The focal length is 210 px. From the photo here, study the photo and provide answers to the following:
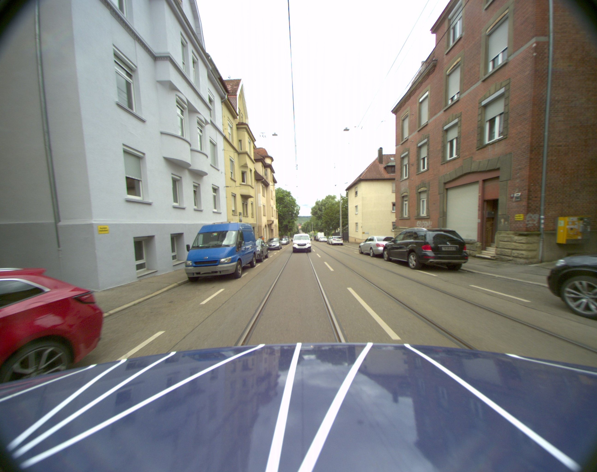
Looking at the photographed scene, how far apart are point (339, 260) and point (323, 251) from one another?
26.5 feet

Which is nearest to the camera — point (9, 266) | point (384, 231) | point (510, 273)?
point (9, 266)

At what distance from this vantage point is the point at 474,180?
10703 millimetres

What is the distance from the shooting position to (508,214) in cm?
890

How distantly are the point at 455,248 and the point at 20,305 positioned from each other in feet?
34.4

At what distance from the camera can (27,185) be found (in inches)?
234

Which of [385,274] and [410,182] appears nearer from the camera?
[385,274]

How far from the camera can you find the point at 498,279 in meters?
7.20

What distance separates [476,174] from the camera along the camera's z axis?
10598 mm

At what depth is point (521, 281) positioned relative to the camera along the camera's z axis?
22.4 feet

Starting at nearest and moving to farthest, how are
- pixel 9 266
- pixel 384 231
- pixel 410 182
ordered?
1. pixel 9 266
2. pixel 410 182
3. pixel 384 231

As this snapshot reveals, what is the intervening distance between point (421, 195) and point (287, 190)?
2069 inches

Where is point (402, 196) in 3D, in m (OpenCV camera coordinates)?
(8.95, -3.66, 18.17)

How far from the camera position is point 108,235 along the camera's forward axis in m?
6.58

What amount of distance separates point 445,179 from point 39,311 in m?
16.3

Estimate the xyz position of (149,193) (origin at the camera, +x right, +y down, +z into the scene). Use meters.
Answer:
(-6.13, -1.83, 8.58)

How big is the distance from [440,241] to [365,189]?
76.1 feet

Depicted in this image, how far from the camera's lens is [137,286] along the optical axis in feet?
24.2

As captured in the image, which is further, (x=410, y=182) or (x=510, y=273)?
(x=410, y=182)

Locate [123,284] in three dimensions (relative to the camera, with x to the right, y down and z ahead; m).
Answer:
(-5.91, 1.56, 7.04)

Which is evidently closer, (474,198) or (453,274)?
(453,274)

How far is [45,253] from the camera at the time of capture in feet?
19.9

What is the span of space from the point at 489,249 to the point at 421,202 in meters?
6.09
